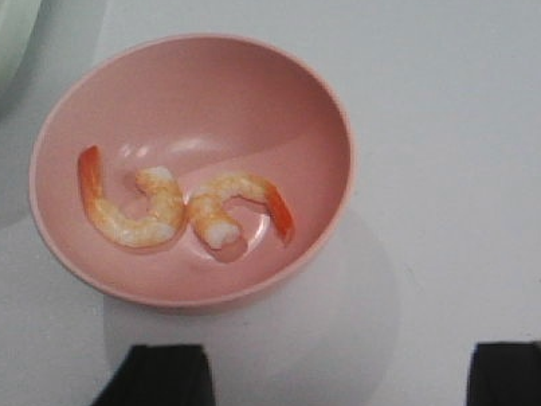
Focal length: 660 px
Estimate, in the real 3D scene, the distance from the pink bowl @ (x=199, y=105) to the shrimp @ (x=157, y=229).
65 millimetres
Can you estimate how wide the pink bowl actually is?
132 millimetres
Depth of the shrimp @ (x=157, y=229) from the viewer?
311 millimetres
